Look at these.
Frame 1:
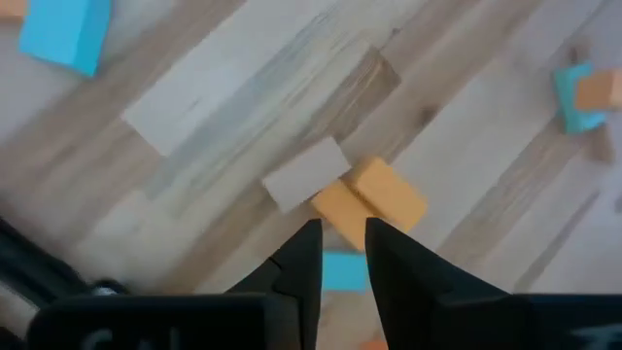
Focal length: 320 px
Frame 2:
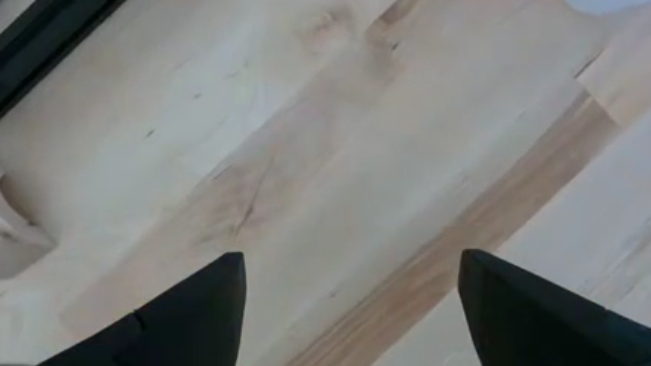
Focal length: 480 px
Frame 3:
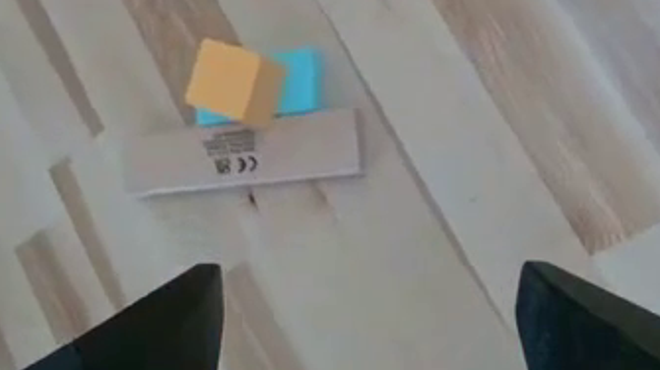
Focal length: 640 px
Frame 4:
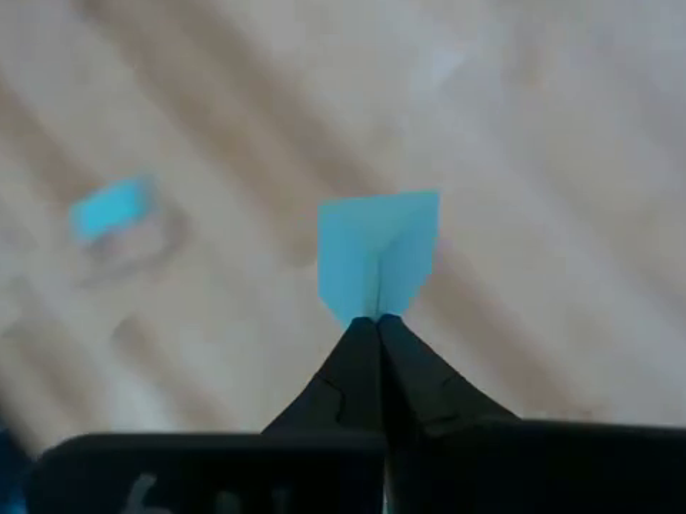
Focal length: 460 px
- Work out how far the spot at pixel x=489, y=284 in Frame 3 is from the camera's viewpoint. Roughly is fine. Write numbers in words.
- eleven inches
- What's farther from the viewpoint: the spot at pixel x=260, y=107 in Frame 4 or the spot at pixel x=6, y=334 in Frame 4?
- the spot at pixel x=6, y=334 in Frame 4
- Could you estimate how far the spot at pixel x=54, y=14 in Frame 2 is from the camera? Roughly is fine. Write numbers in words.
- nine inches
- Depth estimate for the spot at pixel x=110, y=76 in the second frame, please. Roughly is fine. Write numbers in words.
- ten inches
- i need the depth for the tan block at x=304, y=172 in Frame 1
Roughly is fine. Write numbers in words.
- nine inches
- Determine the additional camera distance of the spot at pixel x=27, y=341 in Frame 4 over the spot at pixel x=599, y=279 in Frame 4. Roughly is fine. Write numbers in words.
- four inches
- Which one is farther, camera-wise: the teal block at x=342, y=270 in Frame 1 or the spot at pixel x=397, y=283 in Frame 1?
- the teal block at x=342, y=270 in Frame 1
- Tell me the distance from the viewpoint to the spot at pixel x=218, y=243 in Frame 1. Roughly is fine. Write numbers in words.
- ten inches
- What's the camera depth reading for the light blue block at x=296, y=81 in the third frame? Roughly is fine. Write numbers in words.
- twelve inches
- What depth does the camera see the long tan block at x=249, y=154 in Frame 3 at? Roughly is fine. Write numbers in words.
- twelve inches
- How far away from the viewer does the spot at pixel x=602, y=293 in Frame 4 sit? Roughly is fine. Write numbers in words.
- twelve inches
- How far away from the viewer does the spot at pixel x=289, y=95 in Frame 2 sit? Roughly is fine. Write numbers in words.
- ten inches
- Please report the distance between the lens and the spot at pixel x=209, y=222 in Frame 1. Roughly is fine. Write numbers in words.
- ten inches
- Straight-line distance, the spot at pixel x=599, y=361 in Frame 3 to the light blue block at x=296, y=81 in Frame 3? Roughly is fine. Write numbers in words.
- nine inches
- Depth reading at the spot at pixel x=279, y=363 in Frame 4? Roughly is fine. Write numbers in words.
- fourteen inches
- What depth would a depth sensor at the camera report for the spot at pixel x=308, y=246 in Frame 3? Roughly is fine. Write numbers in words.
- twelve inches
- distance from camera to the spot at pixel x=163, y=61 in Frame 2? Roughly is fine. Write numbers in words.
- ten inches
